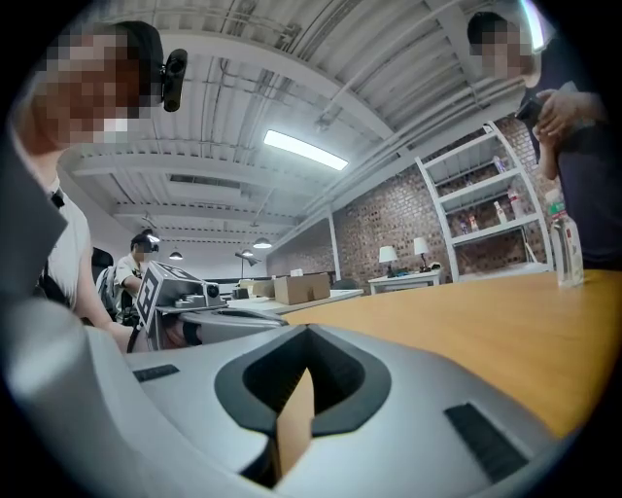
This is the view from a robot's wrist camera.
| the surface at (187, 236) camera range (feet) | 13.0 |
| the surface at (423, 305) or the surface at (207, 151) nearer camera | surface at (423, 305) |
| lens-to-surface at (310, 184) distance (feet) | 9.5 |
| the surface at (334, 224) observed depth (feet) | 10.4 |
